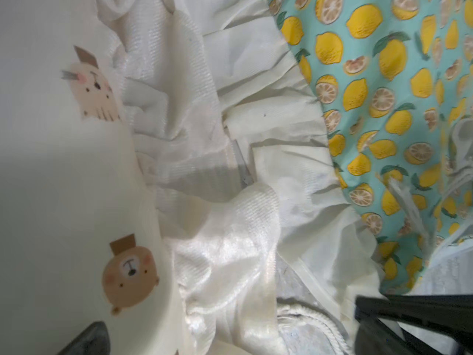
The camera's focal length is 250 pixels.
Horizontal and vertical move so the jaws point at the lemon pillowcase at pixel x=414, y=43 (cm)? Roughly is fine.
right by 14 and up by 9
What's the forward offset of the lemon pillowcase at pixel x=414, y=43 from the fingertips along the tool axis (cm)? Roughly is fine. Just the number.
16
